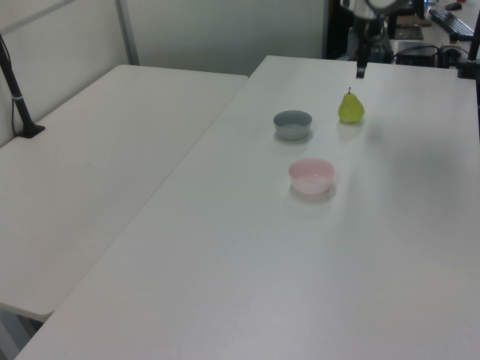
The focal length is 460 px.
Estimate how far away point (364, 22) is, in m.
1.19
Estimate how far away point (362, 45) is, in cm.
122.8
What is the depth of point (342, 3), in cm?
123.2
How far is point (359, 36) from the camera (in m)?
1.22
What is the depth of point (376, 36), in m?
1.21
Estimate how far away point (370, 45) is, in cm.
124.1
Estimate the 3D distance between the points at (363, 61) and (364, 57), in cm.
13.5
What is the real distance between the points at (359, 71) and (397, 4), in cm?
26.0
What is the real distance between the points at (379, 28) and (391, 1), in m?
0.20
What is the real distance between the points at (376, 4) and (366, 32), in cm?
16.8
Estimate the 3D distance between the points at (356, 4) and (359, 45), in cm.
11.5
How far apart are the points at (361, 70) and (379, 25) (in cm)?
12.4
